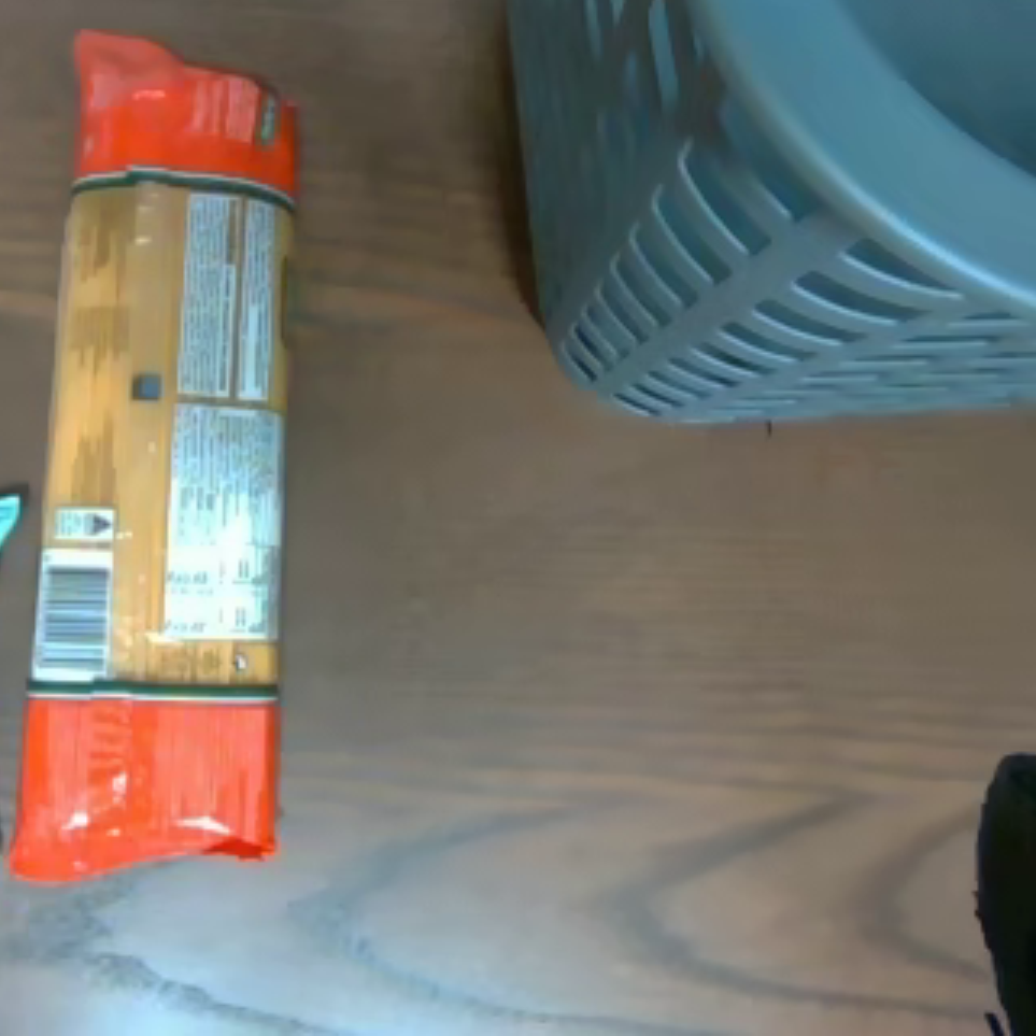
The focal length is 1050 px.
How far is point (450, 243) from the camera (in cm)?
42.1
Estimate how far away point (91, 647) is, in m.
0.35
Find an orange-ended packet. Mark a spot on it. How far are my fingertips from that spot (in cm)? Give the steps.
Where the fingertips would meet: at (387, 827), depth ≈ 9.5 cm
Orange-ended packet: at (150, 711), depth ≈ 34.6 cm
Forward = object depth - fingertip depth = 34.6 - 9.5 = 25.1 cm
Right of the fingertips ≈ -8.1 cm
Down from the fingertips ≈ 5.1 cm
Total distance = √(forward² + right² + down²) = √(25.1² + (-8.1)² + 5.1²) = 26.9 cm
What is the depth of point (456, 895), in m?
0.38
